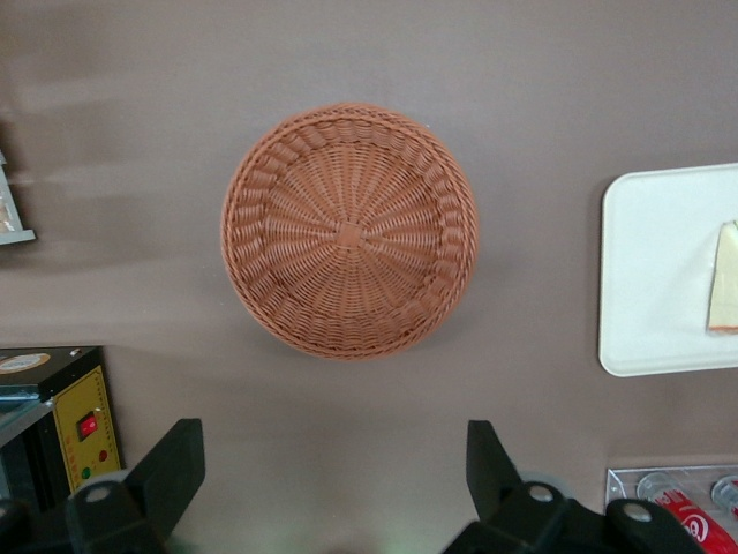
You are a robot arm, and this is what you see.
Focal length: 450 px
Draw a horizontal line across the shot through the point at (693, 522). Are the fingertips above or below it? In the shot, the fingertips are above the point at (693, 522).
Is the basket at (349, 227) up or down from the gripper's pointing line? Go up.
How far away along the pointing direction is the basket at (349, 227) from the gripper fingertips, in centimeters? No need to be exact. That'd be 40 cm.
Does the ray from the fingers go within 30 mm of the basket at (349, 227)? No.
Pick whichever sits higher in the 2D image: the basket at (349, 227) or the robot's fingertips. In the 2D image, the basket at (349, 227) appears higher than the robot's fingertips.
